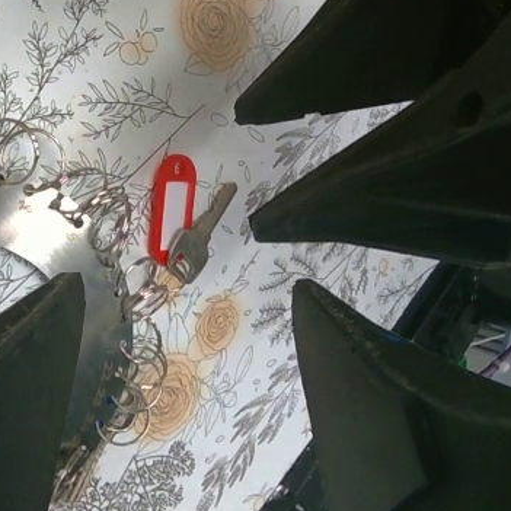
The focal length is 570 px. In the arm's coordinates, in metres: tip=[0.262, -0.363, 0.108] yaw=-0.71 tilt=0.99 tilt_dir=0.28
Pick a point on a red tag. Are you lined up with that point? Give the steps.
Red tag: at (175, 184)
Where the gripper would land if lowered straight down: (42, 249)
Error right in the picture ~ 0.062 m
Error up in the picture ~ 0.023 m
Picture right, in the arm's axes = (cos(yaw), sin(yaw)) = (cos(-0.71), sin(-0.71)) = (0.758, -0.652)
Picture up, in the arm's axes = (-sin(yaw), cos(yaw)) = (0.652, 0.758)
Move = error right * picture right + error up * picture up = 0.062 * (0.758, -0.652) + 0.023 * (0.652, 0.758) = (0.062, -0.023) m
Target = tip + move = (0.262, -0.363) + (0.062, -0.023) = (0.324, -0.386) m
Length of the move = sqrt(0.062**2 + (-0.023)**2) = 0.066 m
Lined up (within 0.02 m)? 0.066 >= 0.02, so no
